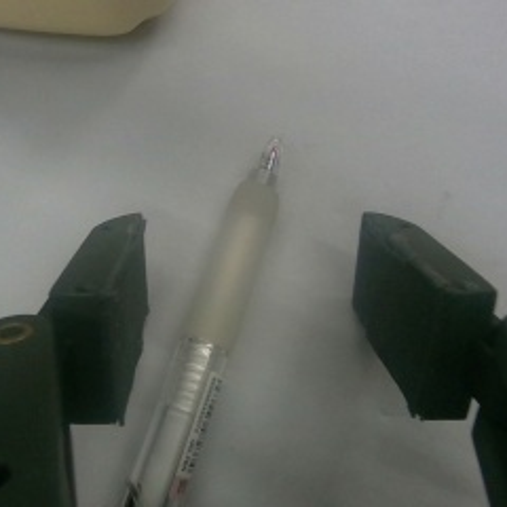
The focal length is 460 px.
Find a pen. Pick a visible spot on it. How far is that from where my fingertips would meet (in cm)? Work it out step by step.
Where the fingertips would meet: pixel (255, 280), depth ≈ 11.2 cm
Pen: pixel (172, 448), depth ≈ 9.3 cm
Forward = object depth - fingertip depth = 9.3 - 11.2 = -1.9 cm
Right of the fingertips ≈ -1.8 cm
Down from the fingertips ≈ 3.3 cm
Distance = √(forward² + right² + down²) = √((-1.9)² + (-1.8)² + 3.3²) = 4.2 cm
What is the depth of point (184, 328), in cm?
10.4
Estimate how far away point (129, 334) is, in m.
0.079
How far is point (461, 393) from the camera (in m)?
0.073
